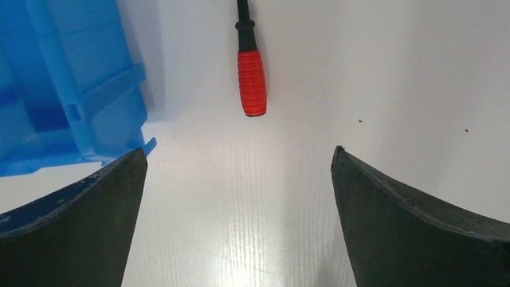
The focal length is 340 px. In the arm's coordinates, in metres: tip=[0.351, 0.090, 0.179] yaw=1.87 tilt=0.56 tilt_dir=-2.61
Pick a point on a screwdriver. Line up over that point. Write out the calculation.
Screwdriver: pixel (249, 61)
Going straight down, the gripper lands at: (264, 77)
Error right in the image ≈ -0.011 m
Error up in the image ≈ 0.014 m
Image right, in the arm's axes = (cos(yaw), sin(yaw)) = (cos(1.87), sin(1.87)) = (-0.295, 0.956)
Image up, in the arm's axes = (-sin(yaw), cos(yaw)) = (-0.956, -0.295)
Move = error right × image right + error up × image up = -0.011 × (-0.295, 0.956) + 0.014 × (-0.956, -0.295) = (-0.010, -0.015) m
Goal = tip + move = (0.351, 0.090) + (-0.010, -0.015) = (0.341, 0.075) m
Length of the move = √((-0.010)² + (-0.015)²) = 0.018 m
Already lined up (within 0.02 m)? 0.018 < 0.02, so yes
